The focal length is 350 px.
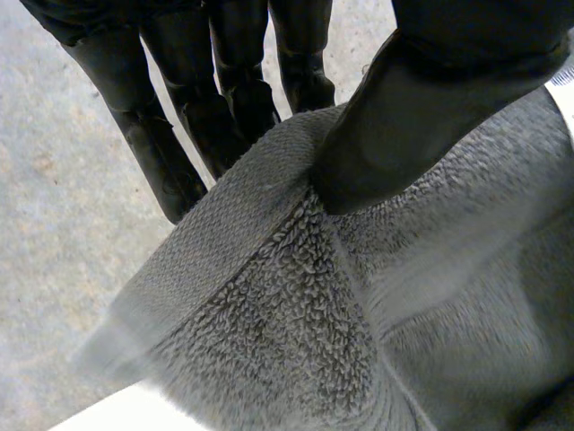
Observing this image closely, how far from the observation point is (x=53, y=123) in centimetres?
56.7

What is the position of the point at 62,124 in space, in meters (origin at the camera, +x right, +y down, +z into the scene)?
(-0.370, -0.154, 0.572)

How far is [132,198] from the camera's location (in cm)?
62.0

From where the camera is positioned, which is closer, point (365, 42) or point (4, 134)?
point (4, 134)

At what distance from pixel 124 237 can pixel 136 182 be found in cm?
9.9

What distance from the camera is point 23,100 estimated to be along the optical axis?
549 mm

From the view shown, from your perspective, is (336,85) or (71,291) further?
(336,85)

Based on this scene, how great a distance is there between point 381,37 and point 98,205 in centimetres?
70.2

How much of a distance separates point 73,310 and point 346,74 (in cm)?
71.1

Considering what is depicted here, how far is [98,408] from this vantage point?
0.595 metres

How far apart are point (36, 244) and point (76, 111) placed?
22.7 cm

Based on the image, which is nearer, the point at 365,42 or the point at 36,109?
the point at 36,109

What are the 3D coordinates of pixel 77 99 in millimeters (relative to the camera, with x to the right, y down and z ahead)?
(-348, -198, 578)

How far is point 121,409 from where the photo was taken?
0.570 metres

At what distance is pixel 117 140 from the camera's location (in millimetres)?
606

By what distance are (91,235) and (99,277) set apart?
0.073 metres

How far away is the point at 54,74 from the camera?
563 millimetres

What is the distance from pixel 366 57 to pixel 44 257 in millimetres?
756

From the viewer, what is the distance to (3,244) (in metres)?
0.549

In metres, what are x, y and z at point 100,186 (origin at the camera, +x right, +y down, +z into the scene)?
(-0.320, -0.055, 0.599)

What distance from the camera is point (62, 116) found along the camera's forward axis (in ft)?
1.874
